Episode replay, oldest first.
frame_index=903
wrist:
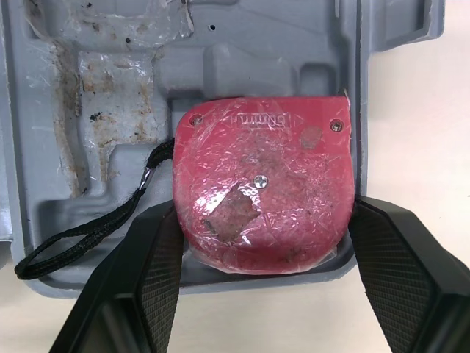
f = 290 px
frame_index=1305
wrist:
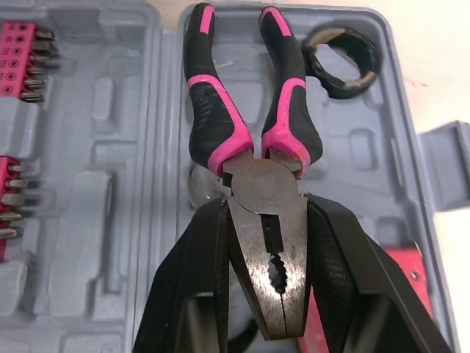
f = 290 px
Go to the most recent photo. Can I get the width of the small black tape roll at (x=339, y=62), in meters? 0.045 metres
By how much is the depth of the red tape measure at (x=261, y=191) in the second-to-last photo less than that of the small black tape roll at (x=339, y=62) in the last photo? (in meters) 0.080 metres
